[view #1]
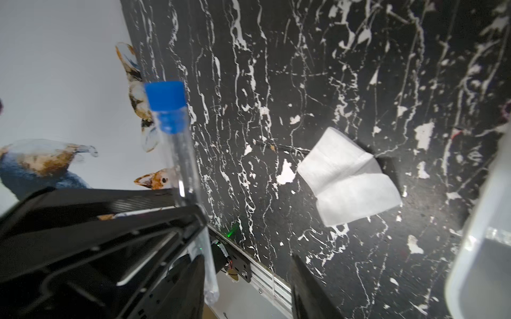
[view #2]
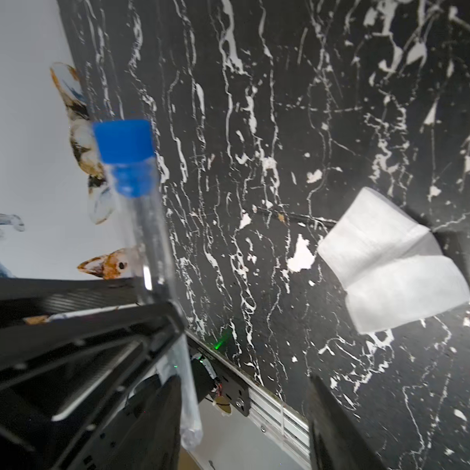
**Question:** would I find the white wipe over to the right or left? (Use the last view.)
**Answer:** right

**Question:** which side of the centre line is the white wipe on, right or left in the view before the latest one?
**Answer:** right

